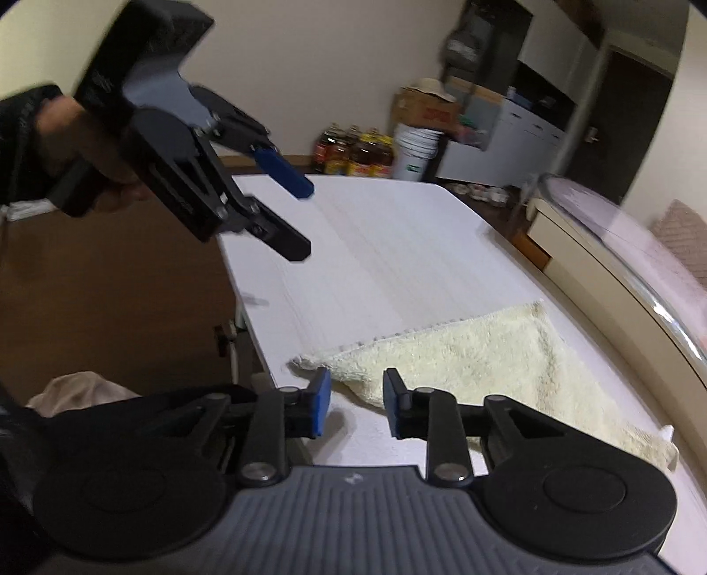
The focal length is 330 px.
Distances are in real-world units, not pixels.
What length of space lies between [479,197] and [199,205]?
8.810 ft

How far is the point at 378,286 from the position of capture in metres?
0.324

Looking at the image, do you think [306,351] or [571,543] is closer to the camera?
[571,543]

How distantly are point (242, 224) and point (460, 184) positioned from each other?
2.568 metres

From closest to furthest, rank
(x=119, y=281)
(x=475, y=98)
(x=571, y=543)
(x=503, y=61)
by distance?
(x=571, y=543), (x=119, y=281), (x=503, y=61), (x=475, y=98)

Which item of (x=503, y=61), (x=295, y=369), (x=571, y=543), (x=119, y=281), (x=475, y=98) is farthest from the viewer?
(x=475, y=98)

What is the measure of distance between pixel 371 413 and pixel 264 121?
2061 mm

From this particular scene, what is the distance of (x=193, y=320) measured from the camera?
39.23 inches

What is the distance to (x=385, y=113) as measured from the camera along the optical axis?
2.090m

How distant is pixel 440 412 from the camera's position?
88mm

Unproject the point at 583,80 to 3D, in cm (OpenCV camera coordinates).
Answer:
(221.5, -213.7, 206.8)

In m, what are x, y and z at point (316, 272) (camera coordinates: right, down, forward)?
(-0.037, -0.027, 0.314)

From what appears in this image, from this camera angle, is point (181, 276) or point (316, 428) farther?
point (181, 276)

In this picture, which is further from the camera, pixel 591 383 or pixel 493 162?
pixel 493 162

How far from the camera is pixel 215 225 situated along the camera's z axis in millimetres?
159

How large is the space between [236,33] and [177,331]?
1.618 metres

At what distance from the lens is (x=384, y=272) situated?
34.2cm

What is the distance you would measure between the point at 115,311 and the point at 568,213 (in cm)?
128.2

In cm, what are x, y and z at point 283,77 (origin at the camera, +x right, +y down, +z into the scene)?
(-43.4, -134.4, 162.2)

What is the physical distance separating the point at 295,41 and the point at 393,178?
4.063ft

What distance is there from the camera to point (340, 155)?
6.524ft

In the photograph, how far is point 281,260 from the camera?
314mm

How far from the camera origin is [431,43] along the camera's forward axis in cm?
177.0
